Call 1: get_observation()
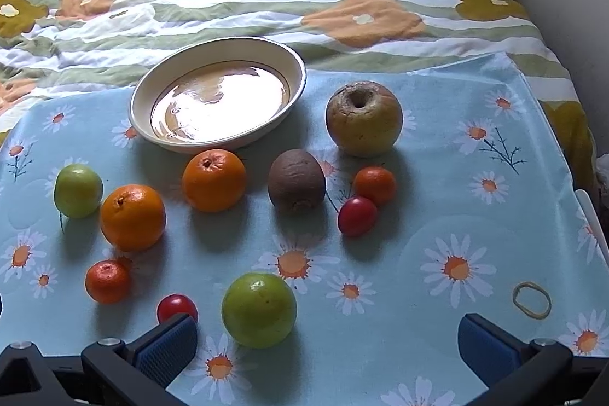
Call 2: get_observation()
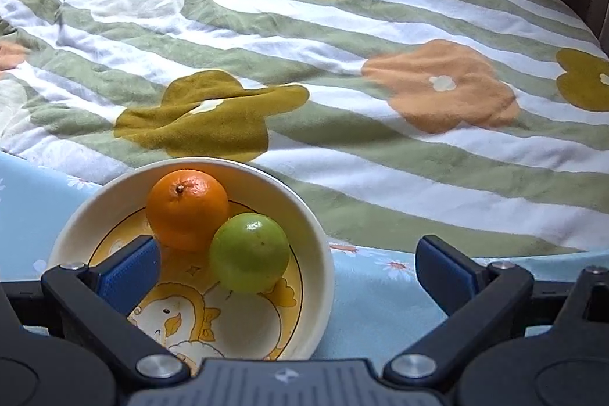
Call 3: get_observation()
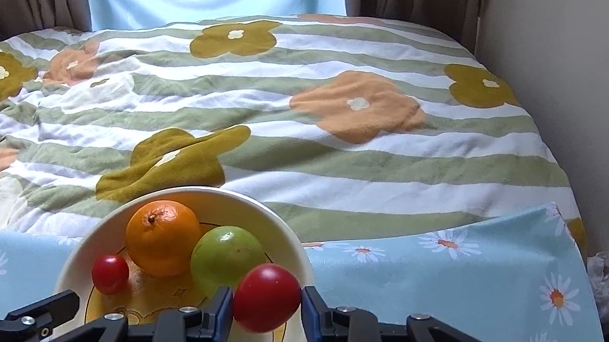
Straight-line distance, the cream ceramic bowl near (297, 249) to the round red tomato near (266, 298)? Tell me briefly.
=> approx 10.6 cm
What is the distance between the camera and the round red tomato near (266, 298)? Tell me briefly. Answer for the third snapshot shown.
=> Roughly 13.5 cm from the viewpoint.
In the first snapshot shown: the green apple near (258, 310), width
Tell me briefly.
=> About 5.2 cm, judging by the image.
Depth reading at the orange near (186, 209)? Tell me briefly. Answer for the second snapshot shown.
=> Looks like 28.6 cm.
